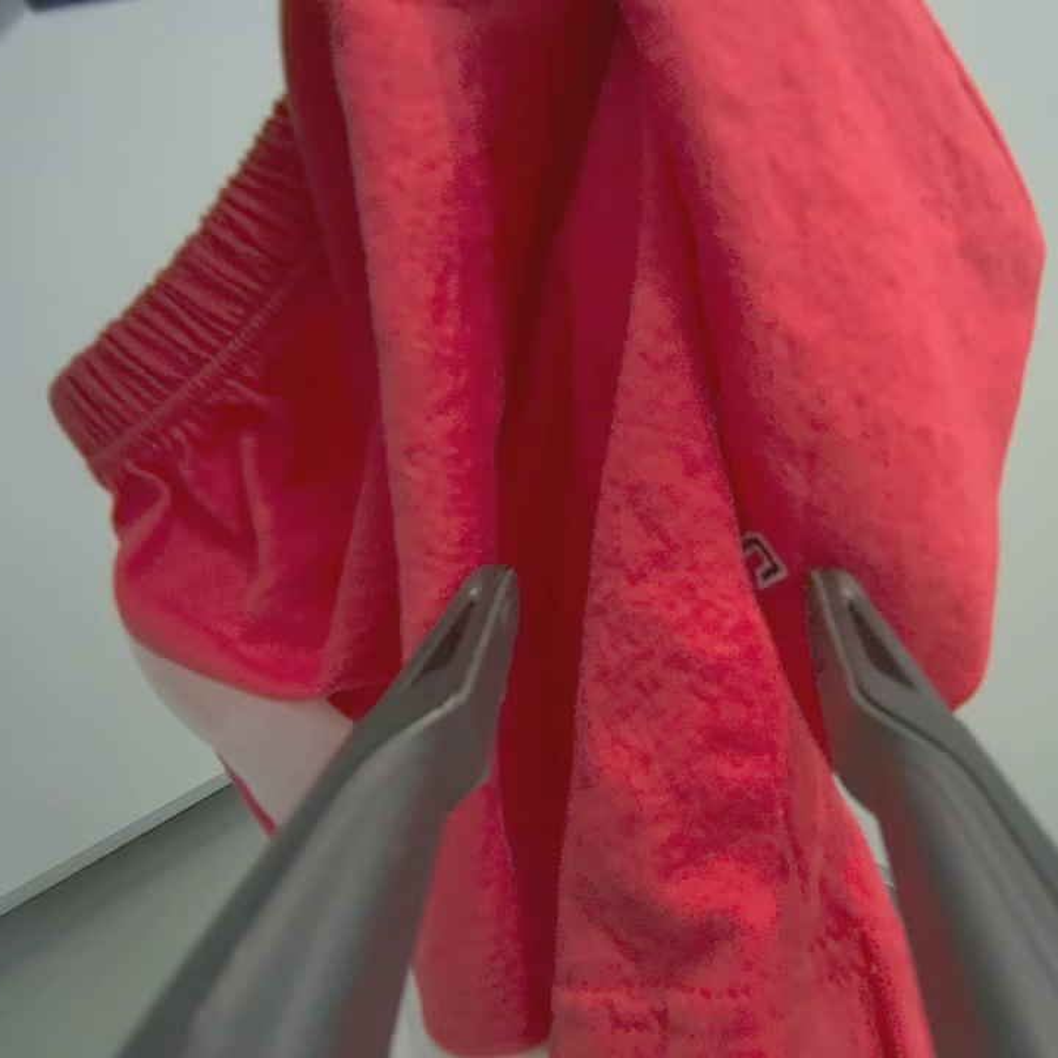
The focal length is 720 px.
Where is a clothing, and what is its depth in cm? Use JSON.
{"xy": [579, 321], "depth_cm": 11.6}
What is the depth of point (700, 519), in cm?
10.6
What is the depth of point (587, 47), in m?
0.108
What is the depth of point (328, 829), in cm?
6.8
